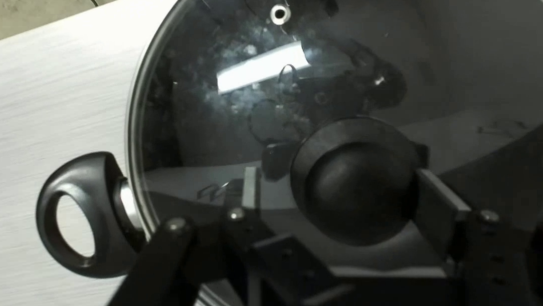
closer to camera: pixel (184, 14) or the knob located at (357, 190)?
the knob located at (357, 190)
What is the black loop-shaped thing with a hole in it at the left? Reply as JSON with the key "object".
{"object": "pot handle"}
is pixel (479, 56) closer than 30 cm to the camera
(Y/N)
Y
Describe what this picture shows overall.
A pot with a dark-looking glass lid sits on a pale surface, seen from above. The lid has a round black knob, and a black loop-shaped handle sticks out on the left. Dark gripper parts reach in from the bottom of the view, and a bright light reflects in the glass.
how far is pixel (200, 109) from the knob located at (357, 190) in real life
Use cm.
about 9.5 cm
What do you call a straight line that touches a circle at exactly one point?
It is called a tangent.
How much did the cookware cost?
The photo can't show that.
